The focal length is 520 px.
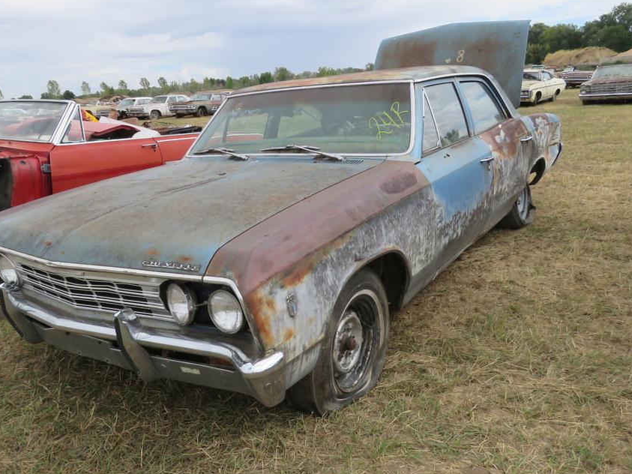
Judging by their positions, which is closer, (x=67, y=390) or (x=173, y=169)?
(x=67, y=390)

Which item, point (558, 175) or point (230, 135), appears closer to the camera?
point (230, 135)

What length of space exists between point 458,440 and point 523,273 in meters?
2.08

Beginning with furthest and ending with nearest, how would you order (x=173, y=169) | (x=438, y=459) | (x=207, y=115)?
(x=207, y=115)
(x=173, y=169)
(x=438, y=459)

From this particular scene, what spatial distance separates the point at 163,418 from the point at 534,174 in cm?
431

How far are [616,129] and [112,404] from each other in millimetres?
11804

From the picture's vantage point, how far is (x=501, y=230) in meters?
5.16

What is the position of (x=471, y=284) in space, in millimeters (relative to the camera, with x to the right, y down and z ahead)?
(1150, 354, 3990)

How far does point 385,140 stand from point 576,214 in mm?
3193

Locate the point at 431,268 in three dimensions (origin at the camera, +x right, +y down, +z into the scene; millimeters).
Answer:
(677, 183, 3144)

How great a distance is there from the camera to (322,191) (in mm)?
2542

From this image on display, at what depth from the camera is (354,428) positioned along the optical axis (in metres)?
2.45

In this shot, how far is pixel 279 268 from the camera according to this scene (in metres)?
1.95

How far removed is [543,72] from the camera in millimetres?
21605

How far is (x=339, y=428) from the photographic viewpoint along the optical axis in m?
2.45

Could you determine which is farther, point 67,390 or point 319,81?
point 319,81

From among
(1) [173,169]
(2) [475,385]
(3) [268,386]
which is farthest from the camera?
(1) [173,169]

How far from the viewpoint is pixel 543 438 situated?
93.3 inches

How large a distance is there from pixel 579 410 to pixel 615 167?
238 inches

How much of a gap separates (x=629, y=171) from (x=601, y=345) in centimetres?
507

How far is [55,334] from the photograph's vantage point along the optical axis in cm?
233

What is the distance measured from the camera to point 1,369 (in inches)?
122

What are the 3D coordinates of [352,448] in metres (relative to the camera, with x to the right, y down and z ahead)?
(0.16, 0.93, 2.33)
